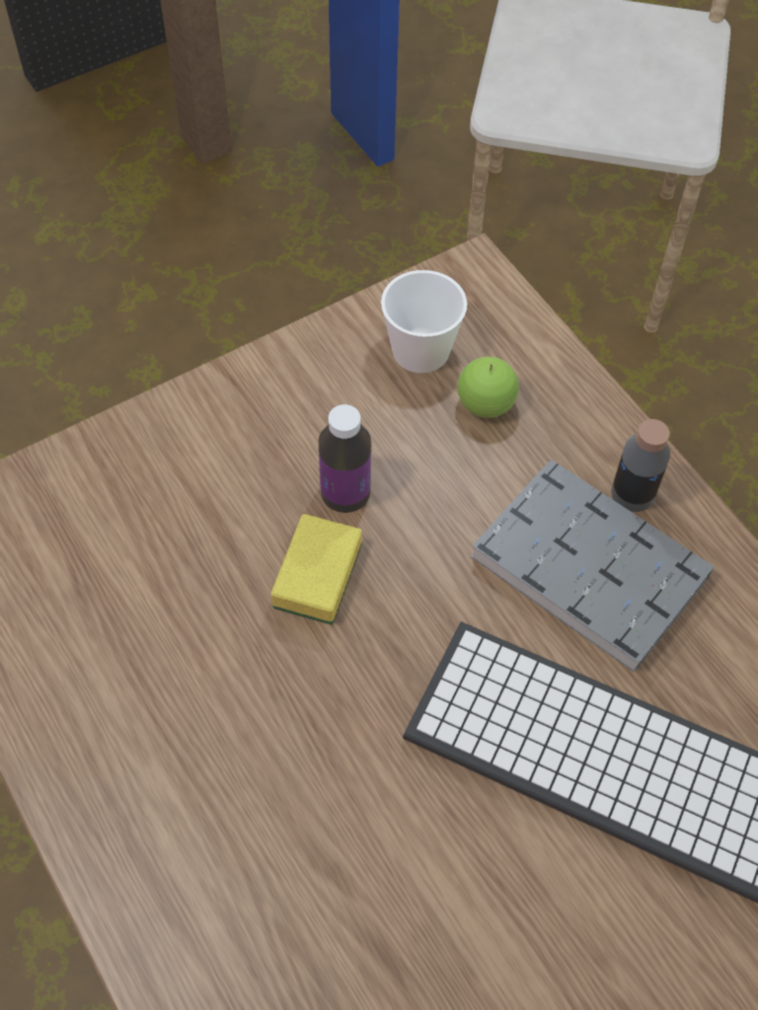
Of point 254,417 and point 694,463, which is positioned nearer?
point 254,417

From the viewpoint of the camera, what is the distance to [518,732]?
119.5 centimetres

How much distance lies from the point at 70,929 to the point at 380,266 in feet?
4.737

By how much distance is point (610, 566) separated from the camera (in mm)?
1281

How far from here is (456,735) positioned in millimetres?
1195

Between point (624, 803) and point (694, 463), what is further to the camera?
point (694, 463)

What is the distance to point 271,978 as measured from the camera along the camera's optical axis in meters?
1.094

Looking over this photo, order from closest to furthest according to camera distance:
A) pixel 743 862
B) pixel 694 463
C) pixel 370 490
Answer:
pixel 743 862 < pixel 370 490 < pixel 694 463

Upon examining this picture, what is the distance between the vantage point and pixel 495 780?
1182mm

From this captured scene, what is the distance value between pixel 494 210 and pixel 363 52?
0.431 m

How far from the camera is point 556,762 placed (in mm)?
1180

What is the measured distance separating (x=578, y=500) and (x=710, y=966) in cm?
45.8

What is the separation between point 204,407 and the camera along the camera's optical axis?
4.599 feet

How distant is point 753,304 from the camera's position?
269.1 centimetres

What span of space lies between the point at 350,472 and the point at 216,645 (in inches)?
8.34

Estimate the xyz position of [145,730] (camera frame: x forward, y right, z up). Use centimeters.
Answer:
(120.8, -21.7, -20.9)

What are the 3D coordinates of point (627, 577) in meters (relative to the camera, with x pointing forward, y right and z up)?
(1.275, 0.243, -0.071)
